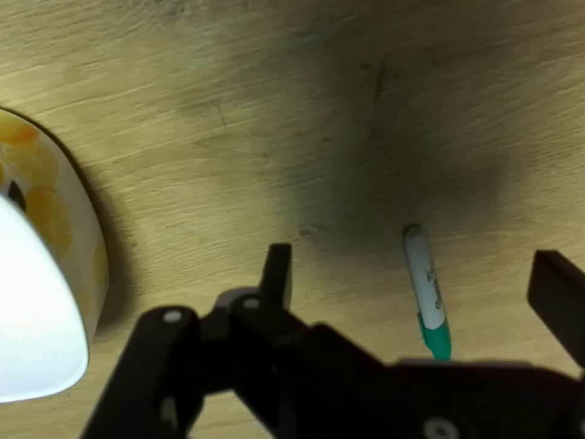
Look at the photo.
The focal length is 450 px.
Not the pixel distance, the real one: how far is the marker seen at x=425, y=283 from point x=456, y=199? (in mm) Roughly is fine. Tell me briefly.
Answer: Best guess: 61mm.
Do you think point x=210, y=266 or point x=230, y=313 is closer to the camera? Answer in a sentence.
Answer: Point x=230, y=313 is closest.
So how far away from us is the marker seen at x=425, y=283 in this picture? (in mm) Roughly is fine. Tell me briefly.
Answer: Somewhere near 298mm.
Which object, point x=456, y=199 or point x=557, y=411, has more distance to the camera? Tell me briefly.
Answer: Point x=456, y=199.
